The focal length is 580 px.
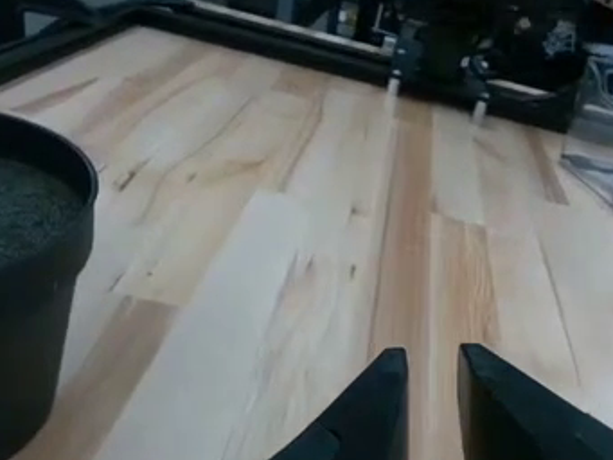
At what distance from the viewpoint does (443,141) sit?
0.603m

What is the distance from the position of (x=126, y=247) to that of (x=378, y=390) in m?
0.295

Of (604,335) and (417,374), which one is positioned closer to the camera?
(417,374)

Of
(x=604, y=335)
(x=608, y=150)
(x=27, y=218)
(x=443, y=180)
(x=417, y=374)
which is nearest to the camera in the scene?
(x=27, y=218)

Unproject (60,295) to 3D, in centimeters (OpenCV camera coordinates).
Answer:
(-7.9, 2.2, 19.7)

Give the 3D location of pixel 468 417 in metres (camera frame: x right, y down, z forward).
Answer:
(0.027, 0.031, 0.092)

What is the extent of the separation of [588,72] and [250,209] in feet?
1.345

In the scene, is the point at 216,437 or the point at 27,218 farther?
the point at 216,437

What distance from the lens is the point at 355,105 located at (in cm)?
65.0

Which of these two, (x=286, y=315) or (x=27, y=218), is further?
(x=286, y=315)

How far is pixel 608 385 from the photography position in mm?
313

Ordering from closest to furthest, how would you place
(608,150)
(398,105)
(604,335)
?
(604,335) < (608,150) < (398,105)

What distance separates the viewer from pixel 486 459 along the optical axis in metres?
0.082

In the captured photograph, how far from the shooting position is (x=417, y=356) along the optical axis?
31.0cm

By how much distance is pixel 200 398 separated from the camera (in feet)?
0.866

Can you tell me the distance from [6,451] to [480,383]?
20.2cm

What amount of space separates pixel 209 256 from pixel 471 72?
503 mm

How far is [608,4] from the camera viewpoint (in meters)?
0.524

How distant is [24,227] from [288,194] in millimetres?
251

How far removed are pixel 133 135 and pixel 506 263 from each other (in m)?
0.303

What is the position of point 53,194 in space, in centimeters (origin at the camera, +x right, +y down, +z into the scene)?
(-9.2, -1.2, 22.8)

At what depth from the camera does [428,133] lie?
61.6cm

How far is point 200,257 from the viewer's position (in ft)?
1.172
